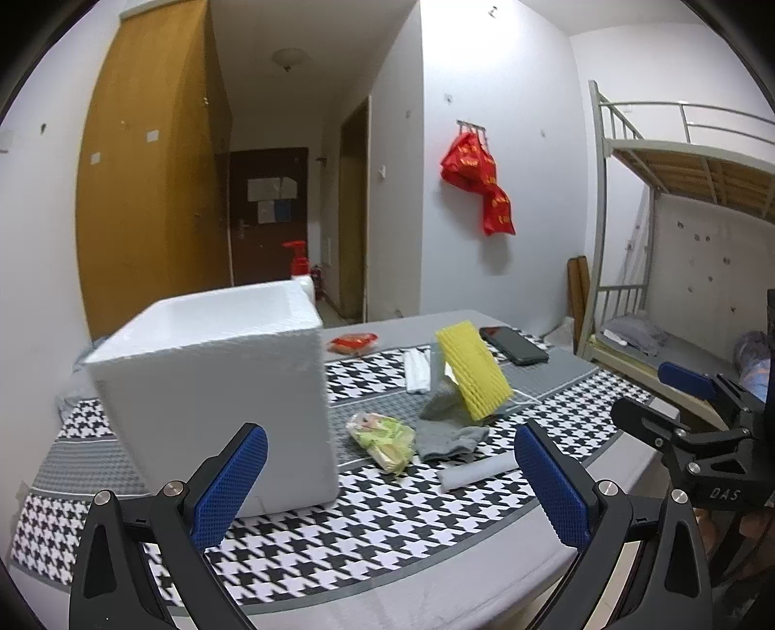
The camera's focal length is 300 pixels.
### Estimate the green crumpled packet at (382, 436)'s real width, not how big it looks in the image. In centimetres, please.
Maybe 4.5 cm.

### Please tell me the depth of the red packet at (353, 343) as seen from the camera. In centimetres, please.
It's about 51.3 cm away.

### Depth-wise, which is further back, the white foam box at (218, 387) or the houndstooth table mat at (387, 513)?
The houndstooth table mat.

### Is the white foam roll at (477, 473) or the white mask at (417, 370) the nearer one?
The white foam roll is the nearer one.

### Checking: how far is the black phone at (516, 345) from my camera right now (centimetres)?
Approximately 52.8 cm.

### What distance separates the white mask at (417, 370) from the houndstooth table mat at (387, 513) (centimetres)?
Close to 25.1 cm.

